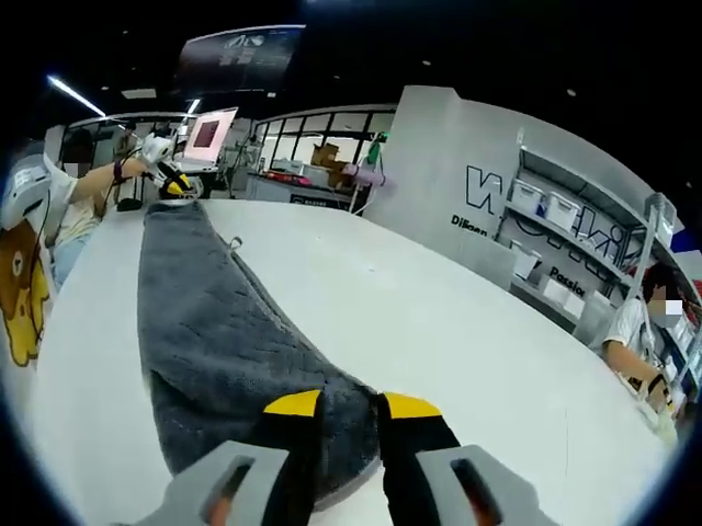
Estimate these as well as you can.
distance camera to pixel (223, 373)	14.4 centimetres
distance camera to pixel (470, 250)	128.1 centimetres
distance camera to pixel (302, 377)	17.7 centimetres
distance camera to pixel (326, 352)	24.0 centimetres
